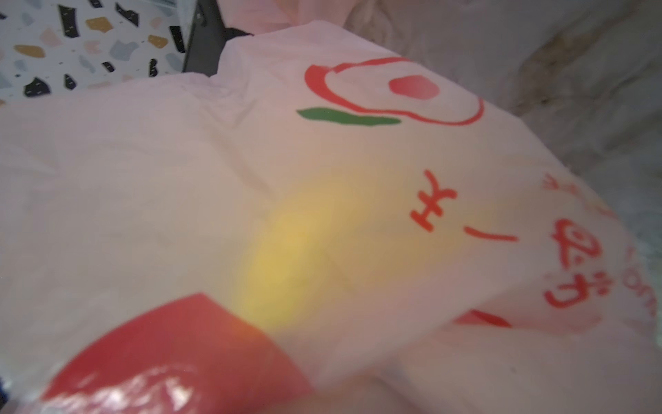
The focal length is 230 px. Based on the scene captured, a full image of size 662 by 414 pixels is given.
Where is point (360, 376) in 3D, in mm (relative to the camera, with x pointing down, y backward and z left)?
(51, -74, -11)

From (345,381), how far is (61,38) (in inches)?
28.69

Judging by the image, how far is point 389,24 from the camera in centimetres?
21.3

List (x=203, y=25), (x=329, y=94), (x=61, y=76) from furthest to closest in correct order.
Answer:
(x=61, y=76) → (x=203, y=25) → (x=329, y=94)

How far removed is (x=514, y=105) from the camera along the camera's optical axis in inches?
6.55

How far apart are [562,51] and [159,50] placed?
732 millimetres

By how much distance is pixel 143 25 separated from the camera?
530 mm

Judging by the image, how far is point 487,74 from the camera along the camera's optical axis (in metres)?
0.173

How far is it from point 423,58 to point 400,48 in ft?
0.081

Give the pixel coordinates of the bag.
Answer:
(180, 178)

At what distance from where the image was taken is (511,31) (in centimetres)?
15.9

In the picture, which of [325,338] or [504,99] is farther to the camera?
[504,99]

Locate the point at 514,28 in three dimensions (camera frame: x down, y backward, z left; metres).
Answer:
(-0.113, -0.158, -0.129)

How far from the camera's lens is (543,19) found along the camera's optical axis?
5.82 inches

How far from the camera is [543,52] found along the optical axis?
0.495 feet

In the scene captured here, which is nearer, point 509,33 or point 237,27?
point 509,33

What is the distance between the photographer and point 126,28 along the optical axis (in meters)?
0.511
